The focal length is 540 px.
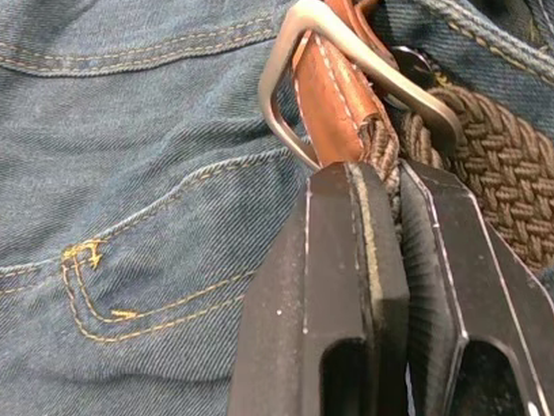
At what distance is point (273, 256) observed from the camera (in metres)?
0.07

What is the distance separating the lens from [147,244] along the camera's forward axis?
177 mm

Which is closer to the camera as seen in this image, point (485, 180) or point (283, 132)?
point (485, 180)

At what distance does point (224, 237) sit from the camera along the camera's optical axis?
164 mm

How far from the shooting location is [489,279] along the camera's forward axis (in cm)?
6.2

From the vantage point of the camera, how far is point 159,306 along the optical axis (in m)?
0.17

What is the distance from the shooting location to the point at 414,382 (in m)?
0.07

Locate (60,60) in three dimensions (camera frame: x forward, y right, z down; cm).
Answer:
(21.4, -8.4, -5.7)

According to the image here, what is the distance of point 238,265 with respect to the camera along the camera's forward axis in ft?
0.52

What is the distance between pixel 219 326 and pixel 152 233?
0.132 ft

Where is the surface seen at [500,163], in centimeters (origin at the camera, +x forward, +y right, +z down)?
(9.3, 4.0, -0.8)

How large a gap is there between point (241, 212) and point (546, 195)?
0.312 ft

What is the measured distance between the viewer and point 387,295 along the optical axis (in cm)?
6.2

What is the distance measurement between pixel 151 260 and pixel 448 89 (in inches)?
4.41

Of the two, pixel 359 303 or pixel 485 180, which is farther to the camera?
pixel 485 180

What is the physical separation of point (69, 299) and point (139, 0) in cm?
11.3

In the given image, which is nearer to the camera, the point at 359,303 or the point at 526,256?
the point at 359,303
